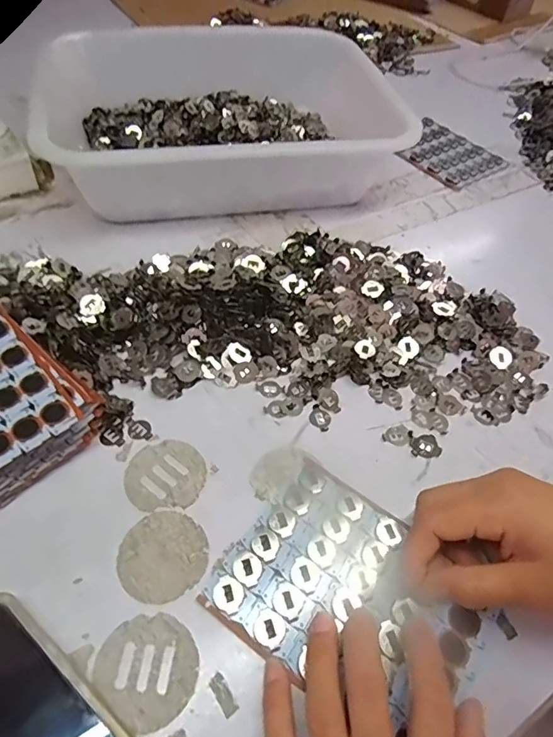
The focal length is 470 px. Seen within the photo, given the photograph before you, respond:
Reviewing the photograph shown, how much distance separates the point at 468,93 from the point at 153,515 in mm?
830

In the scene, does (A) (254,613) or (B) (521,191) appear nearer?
(A) (254,613)

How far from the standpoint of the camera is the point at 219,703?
0.250 meters

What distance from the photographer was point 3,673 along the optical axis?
0.242 meters

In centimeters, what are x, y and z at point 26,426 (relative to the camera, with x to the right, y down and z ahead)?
(-15.7, 3.6, 29.7)

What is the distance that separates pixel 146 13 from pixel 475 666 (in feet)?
3.520

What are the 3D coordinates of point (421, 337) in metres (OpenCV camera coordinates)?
(0.126, -0.027, 0.411)

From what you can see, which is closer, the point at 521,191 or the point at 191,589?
the point at 191,589

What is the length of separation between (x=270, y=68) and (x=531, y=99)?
427mm

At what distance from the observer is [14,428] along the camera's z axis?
29.6cm

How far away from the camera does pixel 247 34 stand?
2.059 ft

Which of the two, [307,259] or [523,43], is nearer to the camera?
[307,259]

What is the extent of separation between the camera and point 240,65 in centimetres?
65.7

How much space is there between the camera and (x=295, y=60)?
0.646 metres

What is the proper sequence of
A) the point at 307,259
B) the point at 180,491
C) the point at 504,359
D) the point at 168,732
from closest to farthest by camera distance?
the point at 168,732 → the point at 180,491 → the point at 504,359 → the point at 307,259

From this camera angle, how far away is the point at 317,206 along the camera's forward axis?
1.723ft

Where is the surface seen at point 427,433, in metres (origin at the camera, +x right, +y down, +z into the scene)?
(0.115, 0.050, 0.360)

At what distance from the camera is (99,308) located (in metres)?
0.394

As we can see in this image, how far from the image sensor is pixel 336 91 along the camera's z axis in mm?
633

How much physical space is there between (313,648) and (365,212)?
443 millimetres

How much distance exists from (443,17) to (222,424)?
1.095 metres

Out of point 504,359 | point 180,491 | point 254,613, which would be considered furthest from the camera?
point 504,359

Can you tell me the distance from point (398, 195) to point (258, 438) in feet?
1.226
